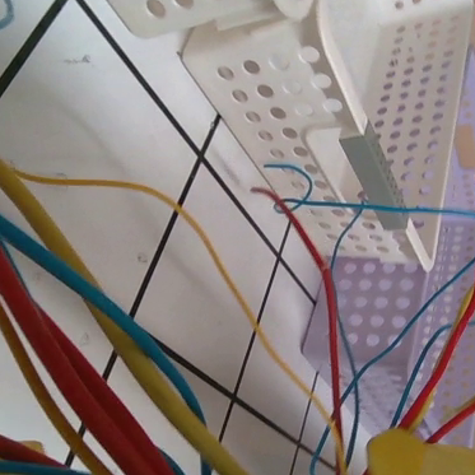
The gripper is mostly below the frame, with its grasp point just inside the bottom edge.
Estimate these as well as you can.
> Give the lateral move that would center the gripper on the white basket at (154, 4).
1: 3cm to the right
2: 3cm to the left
2
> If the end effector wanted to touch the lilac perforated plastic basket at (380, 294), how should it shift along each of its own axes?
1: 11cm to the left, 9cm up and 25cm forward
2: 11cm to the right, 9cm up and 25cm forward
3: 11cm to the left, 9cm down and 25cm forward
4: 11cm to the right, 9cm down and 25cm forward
4
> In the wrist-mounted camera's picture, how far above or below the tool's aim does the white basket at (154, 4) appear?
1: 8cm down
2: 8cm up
2
